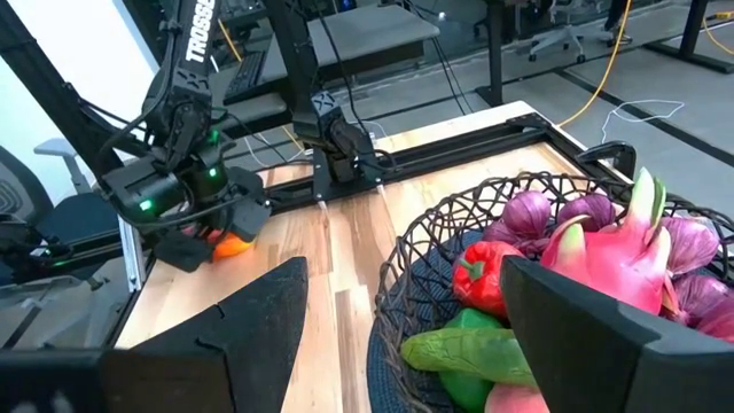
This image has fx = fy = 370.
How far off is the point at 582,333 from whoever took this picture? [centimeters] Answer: I'd say 7.1 cm.
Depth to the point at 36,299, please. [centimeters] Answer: It's about 136.1 cm away.
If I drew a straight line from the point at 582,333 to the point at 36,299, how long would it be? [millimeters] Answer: It comes to 1854 mm.
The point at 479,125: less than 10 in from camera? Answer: no
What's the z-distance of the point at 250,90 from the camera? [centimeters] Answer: About 104.6 cm.
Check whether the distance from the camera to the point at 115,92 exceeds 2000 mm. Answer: yes
